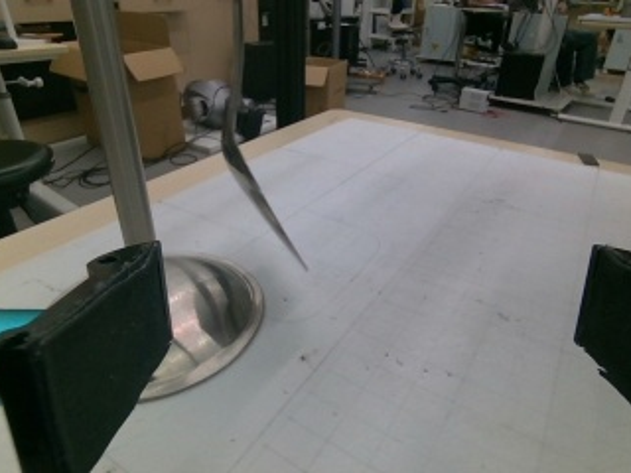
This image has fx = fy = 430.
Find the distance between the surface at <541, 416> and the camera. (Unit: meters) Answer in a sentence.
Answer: It's 0.228 meters away.
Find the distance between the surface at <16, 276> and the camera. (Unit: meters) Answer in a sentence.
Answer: It's 0.332 meters away.
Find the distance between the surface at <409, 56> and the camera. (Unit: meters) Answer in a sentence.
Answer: It's 4.232 meters away.
